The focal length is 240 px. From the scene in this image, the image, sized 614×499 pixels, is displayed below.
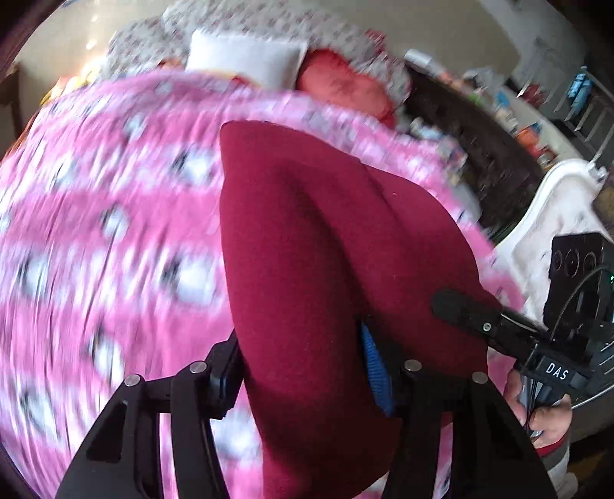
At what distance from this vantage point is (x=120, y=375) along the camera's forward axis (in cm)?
12.9

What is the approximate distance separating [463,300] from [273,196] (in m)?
0.135

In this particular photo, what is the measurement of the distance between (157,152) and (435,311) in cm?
31.2

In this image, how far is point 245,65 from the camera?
1.728 feet

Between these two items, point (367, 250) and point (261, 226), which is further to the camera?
point (367, 250)

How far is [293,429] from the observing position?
3.07 inches

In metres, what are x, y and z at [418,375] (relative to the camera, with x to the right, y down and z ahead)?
(0.041, 0.043, 0.071)

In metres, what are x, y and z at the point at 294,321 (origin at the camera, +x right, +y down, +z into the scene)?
(-0.004, 0.026, 0.095)

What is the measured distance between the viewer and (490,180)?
0.735 m

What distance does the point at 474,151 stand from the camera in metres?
0.766

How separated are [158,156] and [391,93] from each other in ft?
3.531

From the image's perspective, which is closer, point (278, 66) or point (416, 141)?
point (278, 66)

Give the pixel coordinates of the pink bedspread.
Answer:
(96, 230)

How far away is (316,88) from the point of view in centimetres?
67.8

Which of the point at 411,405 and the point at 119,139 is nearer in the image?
the point at 411,405

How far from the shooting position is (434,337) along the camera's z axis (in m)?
0.127

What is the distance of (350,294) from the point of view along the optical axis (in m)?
0.121

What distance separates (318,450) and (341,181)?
0.160 meters
